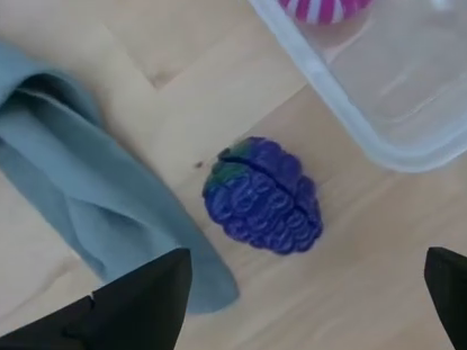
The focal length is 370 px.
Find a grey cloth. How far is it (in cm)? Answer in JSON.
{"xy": [50, 167], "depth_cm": 17.8}
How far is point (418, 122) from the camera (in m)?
0.191
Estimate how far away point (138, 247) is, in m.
0.180
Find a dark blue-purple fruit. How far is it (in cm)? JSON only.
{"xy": [266, 208], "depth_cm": 15.7}
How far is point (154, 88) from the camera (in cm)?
19.7
